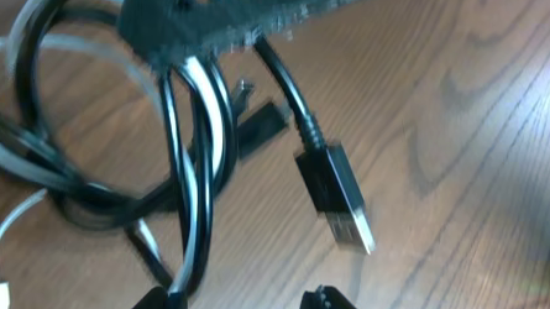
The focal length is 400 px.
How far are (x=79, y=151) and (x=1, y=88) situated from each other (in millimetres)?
68

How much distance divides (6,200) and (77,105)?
0.256ft

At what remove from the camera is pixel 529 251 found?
0.364m

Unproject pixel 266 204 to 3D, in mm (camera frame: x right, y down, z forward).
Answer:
(-7, 37, 298)

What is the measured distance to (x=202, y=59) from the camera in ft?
0.341

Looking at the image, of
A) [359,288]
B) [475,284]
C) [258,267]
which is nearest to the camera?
[258,267]

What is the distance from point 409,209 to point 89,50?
27.9 cm

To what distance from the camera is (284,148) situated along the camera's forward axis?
31.5 cm

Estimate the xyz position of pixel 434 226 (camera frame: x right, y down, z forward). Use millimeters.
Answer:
(131, 60, 340)

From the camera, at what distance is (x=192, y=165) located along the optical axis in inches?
4.49

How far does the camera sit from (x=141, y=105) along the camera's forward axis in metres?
0.288

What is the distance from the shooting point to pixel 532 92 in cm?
42.3

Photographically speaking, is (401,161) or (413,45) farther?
(413,45)

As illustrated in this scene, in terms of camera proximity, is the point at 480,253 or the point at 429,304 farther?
the point at 480,253

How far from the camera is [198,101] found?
4.30 inches

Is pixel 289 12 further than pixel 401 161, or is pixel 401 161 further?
pixel 401 161

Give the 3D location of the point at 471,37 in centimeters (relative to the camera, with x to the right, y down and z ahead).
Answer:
(19.5, -11.6, 41.8)

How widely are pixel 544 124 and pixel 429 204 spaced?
170mm

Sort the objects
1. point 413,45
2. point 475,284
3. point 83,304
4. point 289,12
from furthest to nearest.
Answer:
point 413,45 → point 475,284 → point 83,304 → point 289,12

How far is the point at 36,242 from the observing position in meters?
0.241

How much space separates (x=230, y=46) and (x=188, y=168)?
0.036m

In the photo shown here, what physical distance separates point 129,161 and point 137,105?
4.3cm

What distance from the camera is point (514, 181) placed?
38.2cm
